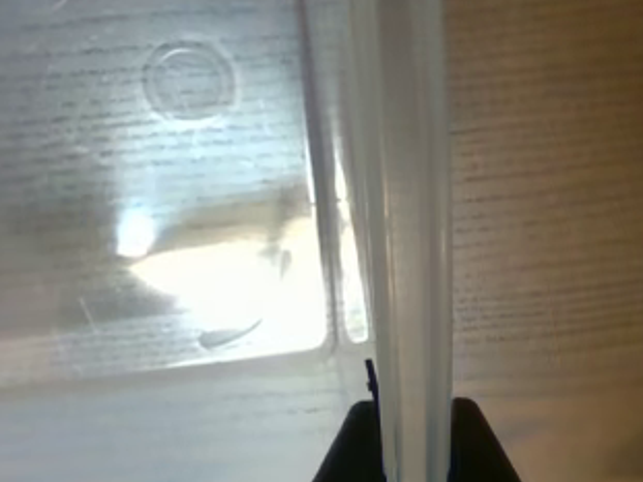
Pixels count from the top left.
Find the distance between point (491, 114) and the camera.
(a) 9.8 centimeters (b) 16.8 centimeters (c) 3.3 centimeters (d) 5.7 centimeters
(b) 16.8 centimeters
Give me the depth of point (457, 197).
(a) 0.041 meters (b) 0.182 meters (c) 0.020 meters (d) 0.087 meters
(b) 0.182 meters
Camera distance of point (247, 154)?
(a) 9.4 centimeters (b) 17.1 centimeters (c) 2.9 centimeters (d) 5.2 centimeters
(b) 17.1 centimeters
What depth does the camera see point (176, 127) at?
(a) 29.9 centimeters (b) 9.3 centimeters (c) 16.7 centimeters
(c) 16.7 centimeters
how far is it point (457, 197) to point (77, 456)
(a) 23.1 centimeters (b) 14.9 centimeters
(b) 14.9 centimeters
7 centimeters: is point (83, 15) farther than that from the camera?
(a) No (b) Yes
(b) Yes
